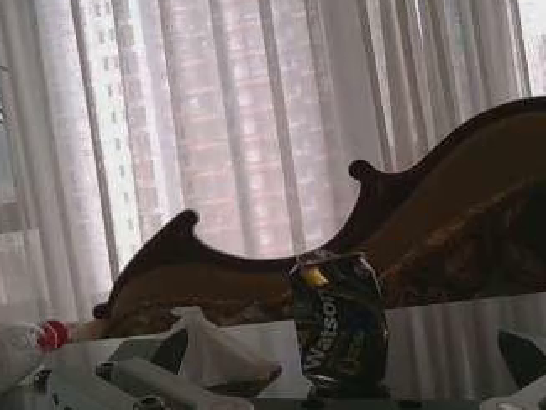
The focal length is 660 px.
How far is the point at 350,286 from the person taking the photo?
46.0 centimetres

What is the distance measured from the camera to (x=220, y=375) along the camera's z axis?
53.0cm

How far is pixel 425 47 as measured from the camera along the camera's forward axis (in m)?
2.437

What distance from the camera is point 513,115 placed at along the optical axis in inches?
71.11

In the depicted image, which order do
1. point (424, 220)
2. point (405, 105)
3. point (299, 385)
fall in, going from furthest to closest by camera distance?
point (405, 105)
point (424, 220)
point (299, 385)

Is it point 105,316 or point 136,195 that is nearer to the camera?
point 105,316

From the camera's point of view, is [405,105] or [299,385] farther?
[405,105]

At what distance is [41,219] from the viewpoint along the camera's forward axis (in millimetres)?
2770

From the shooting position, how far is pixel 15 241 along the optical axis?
280.1 cm

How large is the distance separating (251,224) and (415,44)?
937 millimetres

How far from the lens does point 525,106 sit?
179.2 centimetres

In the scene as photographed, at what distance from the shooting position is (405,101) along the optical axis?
2.458 meters

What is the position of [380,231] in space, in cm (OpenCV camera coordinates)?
(31.7, 7.6, 190.8)

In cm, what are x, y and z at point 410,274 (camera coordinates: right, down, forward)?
(35.1, 17.7, 165.2)

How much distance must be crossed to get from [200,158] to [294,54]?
0.549 metres

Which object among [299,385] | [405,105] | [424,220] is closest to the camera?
[299,385]

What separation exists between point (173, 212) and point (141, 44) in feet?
2.231

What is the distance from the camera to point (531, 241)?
1.567m

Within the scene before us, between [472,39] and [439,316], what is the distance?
6.645 feet

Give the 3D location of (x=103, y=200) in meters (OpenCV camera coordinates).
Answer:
(-0.680, -0.018, 2.698)

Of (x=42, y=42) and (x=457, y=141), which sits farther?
(x=42, y=42)

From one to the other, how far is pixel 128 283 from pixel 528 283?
1.170 meters

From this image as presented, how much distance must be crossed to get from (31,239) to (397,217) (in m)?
1.630
